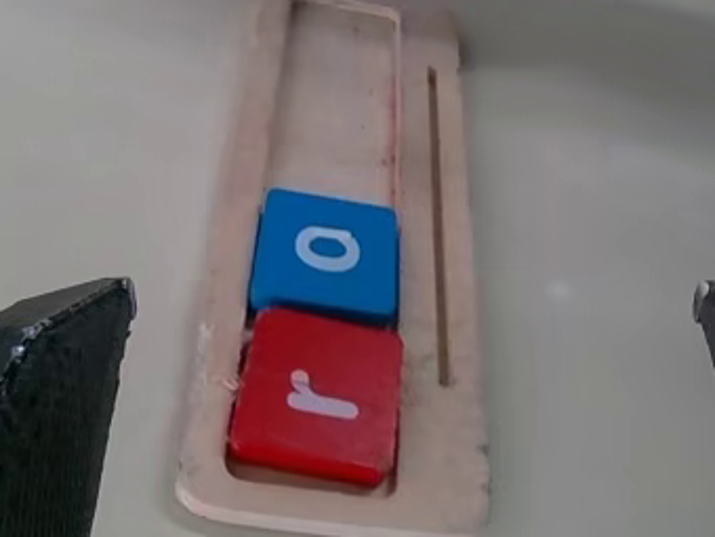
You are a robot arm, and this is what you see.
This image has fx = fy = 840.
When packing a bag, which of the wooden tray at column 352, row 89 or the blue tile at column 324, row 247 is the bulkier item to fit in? the wooden tray
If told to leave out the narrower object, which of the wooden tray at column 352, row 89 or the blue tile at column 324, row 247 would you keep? the wooden tray
